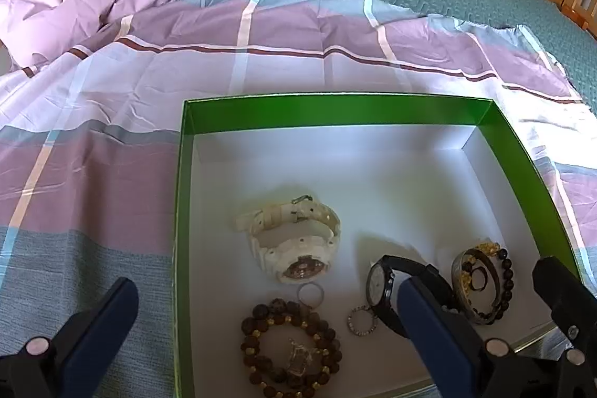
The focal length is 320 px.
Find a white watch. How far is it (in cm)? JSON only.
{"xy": [302, 258], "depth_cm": 20.4}
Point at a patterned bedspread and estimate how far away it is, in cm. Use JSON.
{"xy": [43, 199], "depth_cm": 25.7}
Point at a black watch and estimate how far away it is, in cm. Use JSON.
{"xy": [381, 275], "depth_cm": 20.3}
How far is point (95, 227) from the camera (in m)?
0.239
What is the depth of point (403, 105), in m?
0.244
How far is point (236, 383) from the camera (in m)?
0.184
